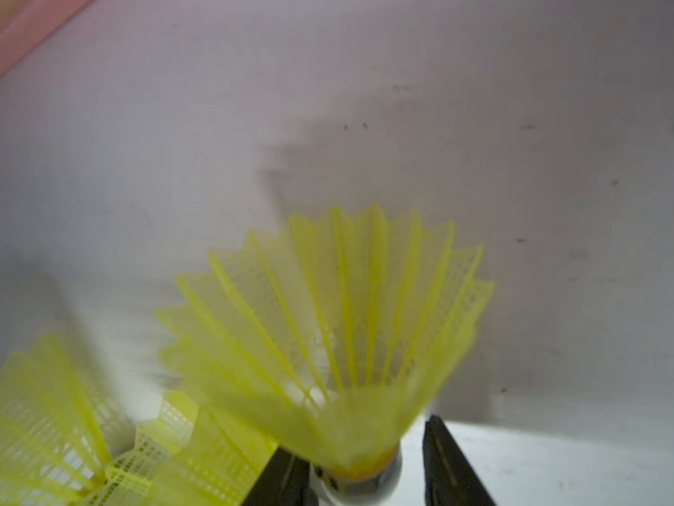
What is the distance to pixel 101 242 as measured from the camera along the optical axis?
11.5 cm

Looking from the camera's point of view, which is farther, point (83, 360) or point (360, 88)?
point (83, 360)

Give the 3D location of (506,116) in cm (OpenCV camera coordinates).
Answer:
(4.2, -3.2, 7.4)

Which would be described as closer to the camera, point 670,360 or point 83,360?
point 670,360

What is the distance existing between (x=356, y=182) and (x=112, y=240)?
0.290 ft

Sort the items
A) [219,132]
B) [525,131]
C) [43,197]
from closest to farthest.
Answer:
[525,131] → [219,132] → [43,197]

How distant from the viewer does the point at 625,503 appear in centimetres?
8.8

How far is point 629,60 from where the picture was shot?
0.07 meters

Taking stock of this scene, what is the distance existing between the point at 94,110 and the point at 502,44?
119 mm

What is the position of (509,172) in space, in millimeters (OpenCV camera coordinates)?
(45, -19, 77)

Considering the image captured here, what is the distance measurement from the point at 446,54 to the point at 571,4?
28mm

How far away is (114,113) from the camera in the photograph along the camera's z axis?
0.333ft

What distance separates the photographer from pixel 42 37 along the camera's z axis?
10.1 centimetres

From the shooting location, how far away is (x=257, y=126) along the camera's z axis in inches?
3.56

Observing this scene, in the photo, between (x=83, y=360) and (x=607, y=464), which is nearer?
(x=607, y=464)

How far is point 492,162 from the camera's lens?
77mm

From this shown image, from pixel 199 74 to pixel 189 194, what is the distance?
32 mm

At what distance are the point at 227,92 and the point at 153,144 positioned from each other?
30mm

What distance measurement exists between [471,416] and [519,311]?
1.46 inches

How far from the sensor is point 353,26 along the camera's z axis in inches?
3.10

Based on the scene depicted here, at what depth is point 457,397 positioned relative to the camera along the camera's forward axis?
0.317 feet

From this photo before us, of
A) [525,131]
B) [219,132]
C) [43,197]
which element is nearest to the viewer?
[525,131]

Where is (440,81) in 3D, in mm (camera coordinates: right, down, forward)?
(26, -40, 76)
